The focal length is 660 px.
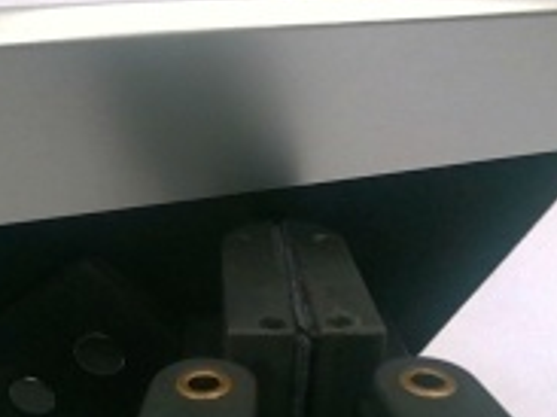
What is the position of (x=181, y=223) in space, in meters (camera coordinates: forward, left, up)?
(0.094, 0.014, -0.002)

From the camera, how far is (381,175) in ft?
0.32

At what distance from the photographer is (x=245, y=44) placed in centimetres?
7.1

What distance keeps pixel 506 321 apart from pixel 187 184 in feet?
0.66

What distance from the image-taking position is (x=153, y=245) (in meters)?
0.10

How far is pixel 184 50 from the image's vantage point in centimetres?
6.9

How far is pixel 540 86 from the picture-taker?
11.6cm

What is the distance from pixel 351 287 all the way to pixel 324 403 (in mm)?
15

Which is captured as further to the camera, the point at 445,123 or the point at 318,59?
the point at 445,123

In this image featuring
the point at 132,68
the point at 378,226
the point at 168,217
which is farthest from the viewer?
the point at 378,226

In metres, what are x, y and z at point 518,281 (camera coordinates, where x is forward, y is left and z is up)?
(0.276, -0.096, -0.030)

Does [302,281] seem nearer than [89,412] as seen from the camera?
Yes

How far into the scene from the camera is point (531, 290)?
0.27 meters

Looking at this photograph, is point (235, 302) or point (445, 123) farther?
point (445, 123)

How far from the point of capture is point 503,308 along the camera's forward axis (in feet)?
0.86

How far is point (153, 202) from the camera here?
3.54 inches

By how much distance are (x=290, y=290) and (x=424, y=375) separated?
20 millimetres

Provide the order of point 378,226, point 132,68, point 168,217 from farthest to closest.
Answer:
point 378,226
point 168,217
point 132,68

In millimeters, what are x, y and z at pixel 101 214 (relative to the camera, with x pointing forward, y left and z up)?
(91, 25, -1)

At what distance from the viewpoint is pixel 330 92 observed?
8.1 centimetres

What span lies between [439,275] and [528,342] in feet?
0.42

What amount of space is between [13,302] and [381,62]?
64 mm
